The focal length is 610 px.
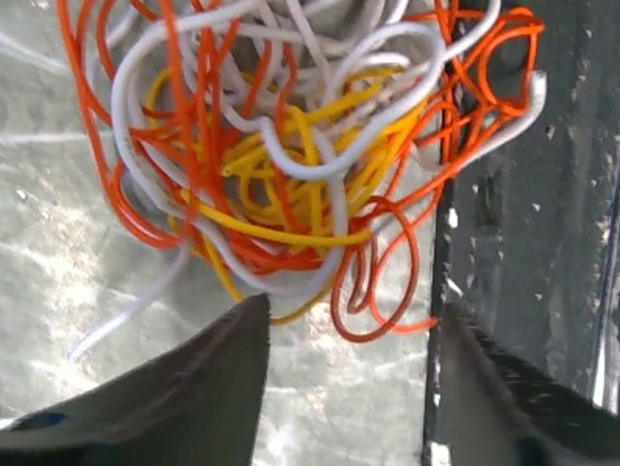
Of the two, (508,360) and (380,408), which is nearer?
(508,360)

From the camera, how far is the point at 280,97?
0.546 feet

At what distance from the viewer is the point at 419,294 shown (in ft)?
0.640

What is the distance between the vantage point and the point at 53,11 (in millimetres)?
158

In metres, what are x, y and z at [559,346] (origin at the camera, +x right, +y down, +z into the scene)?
(0.089, 0.040, 0.208)

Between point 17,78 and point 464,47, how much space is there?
11.8 centimetres

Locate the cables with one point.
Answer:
(288,144)

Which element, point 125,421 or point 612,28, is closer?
point 125,421

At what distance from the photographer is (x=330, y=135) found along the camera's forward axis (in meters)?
0.163

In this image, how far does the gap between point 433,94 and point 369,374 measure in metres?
0.091

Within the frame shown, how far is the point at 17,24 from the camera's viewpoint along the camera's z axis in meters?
0.158

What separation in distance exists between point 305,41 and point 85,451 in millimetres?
128

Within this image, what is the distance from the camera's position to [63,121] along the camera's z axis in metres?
0.165

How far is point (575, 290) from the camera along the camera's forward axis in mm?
204

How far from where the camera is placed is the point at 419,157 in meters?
0.184

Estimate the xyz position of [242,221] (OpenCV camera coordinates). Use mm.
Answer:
(-17, -3, 160)

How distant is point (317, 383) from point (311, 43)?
0.340 feet

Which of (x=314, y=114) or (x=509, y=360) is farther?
(x=314, y=114)
